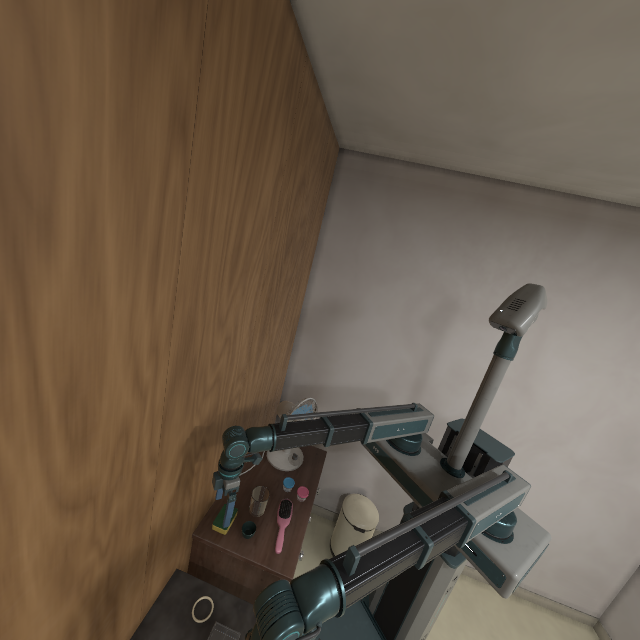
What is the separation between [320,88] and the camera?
100.9cm

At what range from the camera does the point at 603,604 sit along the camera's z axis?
176.8 centimetres

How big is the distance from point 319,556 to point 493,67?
2548mm

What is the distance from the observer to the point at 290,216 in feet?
3.607

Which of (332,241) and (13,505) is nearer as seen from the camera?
(13,505)

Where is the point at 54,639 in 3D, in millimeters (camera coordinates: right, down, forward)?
(-517, 623, 527)

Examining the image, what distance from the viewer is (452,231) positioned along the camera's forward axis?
150.2 cm

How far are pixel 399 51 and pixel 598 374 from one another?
72.76 inches

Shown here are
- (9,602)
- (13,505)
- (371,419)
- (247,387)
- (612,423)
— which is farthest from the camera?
(612,423)

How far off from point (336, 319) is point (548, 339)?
1.202 m

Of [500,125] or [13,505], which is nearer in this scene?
[13,505]

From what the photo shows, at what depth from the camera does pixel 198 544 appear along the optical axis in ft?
3.516

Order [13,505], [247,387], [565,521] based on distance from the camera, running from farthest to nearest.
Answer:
1. [565,521]
2. [247,387]
3. [13,505]

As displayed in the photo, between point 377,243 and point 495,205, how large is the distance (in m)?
0.634

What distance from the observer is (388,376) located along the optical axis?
1750 mm

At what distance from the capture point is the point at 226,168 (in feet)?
2.034

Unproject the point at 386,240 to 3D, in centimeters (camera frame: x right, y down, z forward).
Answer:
(39.0, -46.6, 158.3)

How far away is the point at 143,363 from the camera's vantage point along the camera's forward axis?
0.544 meters

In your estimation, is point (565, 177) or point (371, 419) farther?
point (565, 177)

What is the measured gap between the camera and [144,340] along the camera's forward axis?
1.736ft

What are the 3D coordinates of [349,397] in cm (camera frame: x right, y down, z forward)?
(20.1, 52.7, 183.7)

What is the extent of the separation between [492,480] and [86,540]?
95.4cm

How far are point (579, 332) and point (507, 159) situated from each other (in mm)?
1019
